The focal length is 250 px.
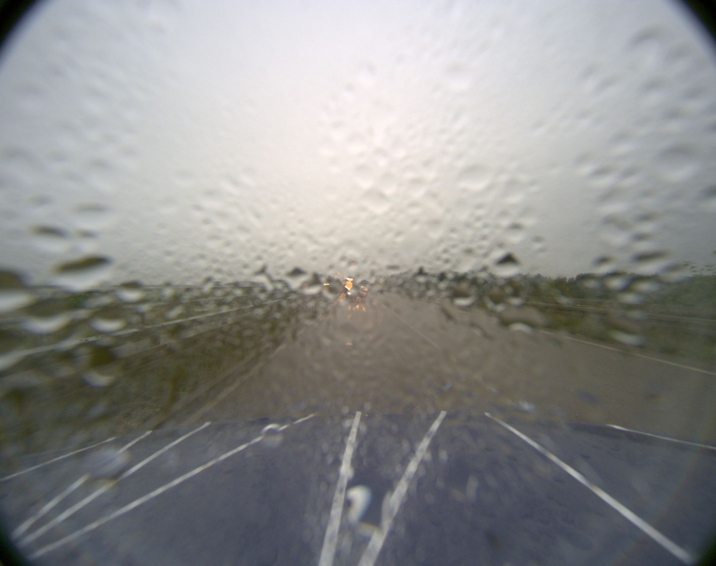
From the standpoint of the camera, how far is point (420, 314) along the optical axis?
43.3ft

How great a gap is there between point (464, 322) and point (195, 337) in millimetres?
9175

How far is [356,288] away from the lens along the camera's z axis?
966 inches

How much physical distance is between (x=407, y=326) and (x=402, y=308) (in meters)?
6.71

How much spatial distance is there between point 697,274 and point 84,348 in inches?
631

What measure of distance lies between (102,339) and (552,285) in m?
21.2

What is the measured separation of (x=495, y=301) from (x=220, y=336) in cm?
1174

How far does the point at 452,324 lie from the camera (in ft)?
32.2

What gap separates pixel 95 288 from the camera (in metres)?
13.6

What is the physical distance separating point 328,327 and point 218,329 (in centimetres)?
447

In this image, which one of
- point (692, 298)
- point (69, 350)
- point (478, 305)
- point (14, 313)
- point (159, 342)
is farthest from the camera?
point (478, 305)

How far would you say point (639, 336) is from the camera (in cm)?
588

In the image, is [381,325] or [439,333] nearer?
[439,333]

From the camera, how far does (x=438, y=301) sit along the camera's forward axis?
2055 centimetres

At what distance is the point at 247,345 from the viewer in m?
6.30

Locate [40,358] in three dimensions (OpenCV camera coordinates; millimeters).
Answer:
(-6405, 1453, 5049)

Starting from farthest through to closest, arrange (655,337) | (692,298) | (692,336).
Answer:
(692,298) > (655,337) > (692,336)

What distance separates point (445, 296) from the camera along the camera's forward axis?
60.3 feet

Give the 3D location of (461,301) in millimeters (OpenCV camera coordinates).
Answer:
(6396, 998, 15811)

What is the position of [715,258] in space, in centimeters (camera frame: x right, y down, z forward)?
(1024, -78, 723)

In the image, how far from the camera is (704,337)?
15.7 feet

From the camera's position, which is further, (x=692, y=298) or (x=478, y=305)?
(x=478, y=305)

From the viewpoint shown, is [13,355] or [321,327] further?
[321,327]
